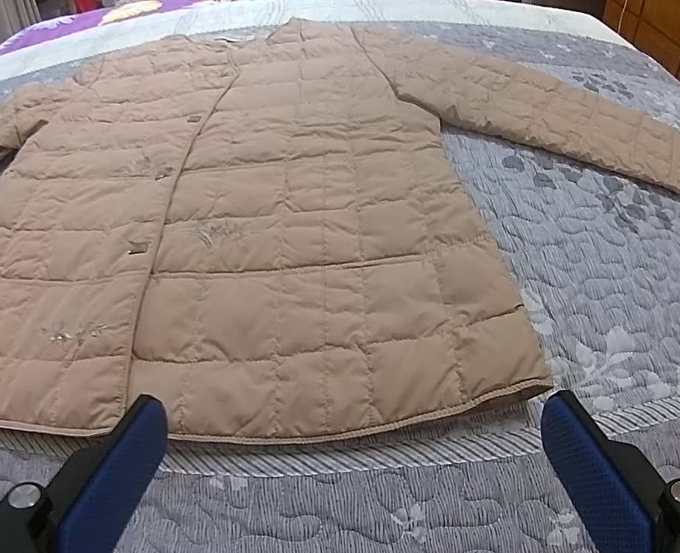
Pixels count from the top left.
Input: What is the depth value of point <283, 3>?
Output: Roughly 734 mm
Input: Would you say point <546, 319> or point <307, 190> is farther from the camera?
Output: Point <307, 190>
Input: Point <598, 346>: more than 470 mm from the lens or not? (yes/no)
Output: No
